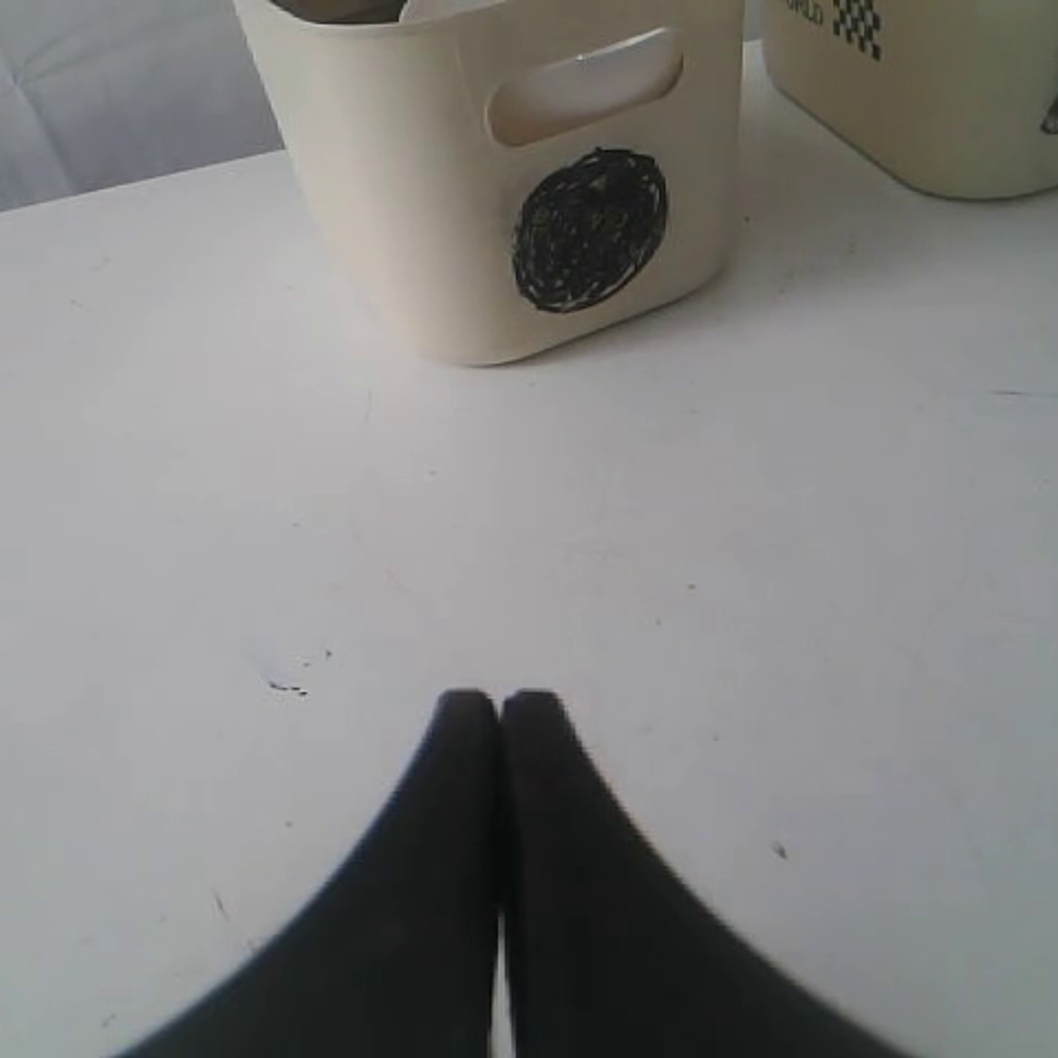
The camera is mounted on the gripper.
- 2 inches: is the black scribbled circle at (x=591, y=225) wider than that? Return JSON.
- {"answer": true}
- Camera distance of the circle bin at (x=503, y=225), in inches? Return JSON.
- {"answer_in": 16.4}
